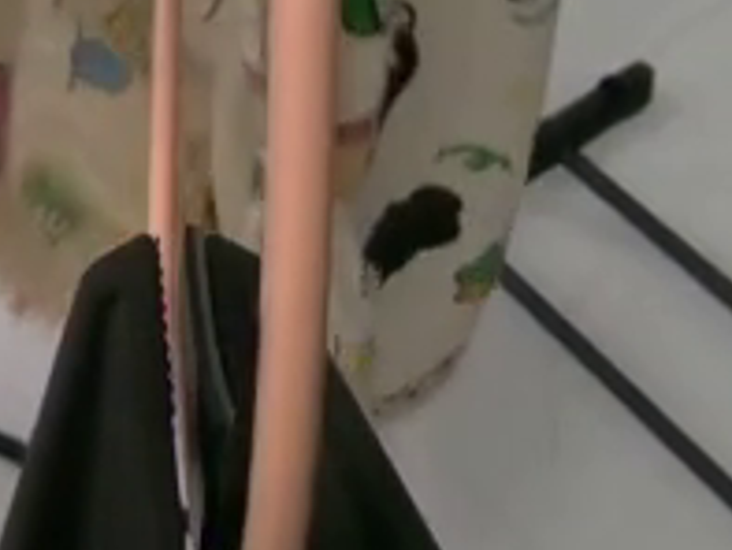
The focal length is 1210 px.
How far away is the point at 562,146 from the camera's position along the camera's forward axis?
4.290 ft

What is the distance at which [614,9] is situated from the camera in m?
1.433

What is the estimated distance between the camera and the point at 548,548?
1.107 meters

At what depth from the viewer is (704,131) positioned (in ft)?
4.411

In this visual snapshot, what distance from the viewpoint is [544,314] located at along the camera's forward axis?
3.986 ft

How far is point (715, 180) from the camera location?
4.309ft

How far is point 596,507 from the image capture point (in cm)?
112.7

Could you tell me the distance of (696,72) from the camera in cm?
138.4

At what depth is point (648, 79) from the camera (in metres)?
1.332
